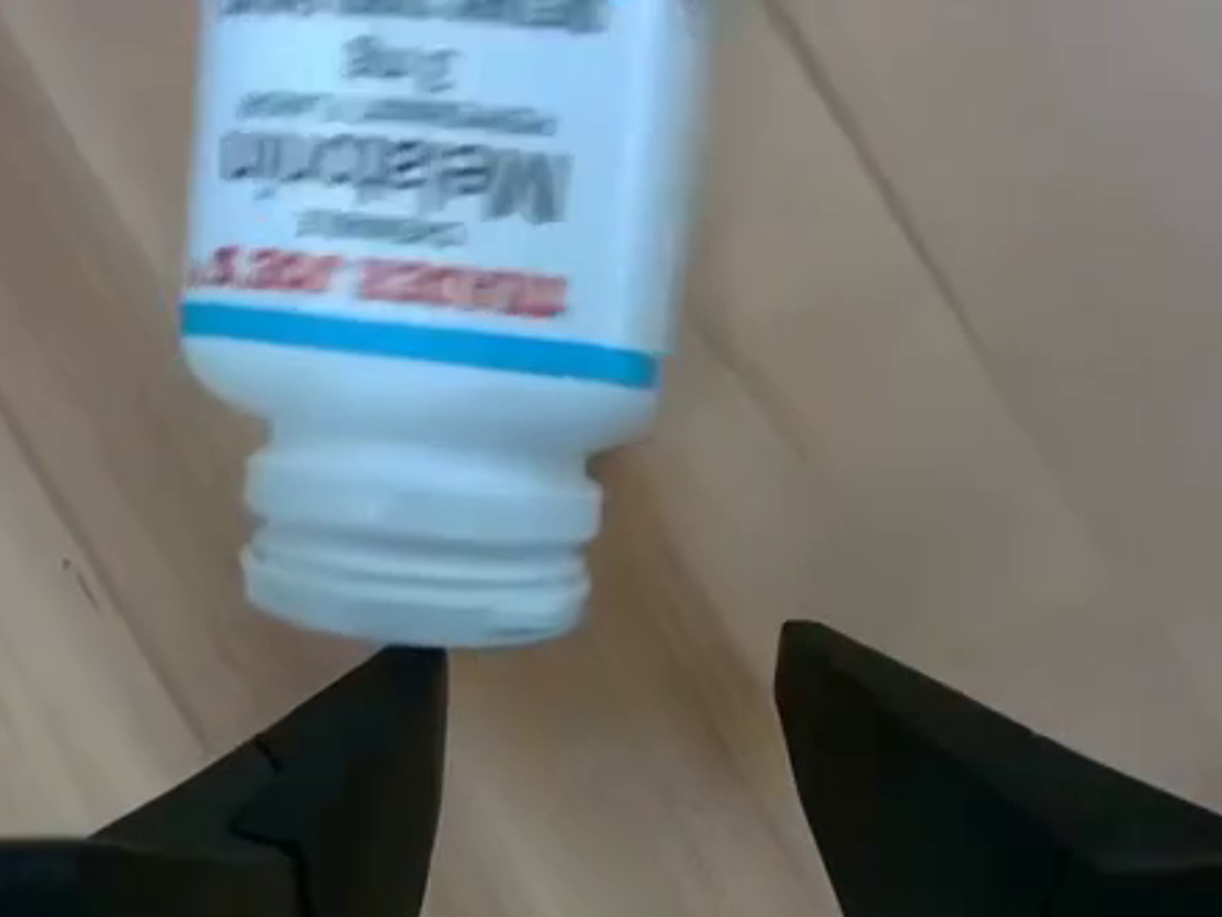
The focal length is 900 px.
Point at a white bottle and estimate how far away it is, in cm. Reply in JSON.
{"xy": [442, 176], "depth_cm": 8.0}
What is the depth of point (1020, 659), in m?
0.111
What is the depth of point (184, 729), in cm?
13.6
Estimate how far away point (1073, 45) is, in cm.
10.3
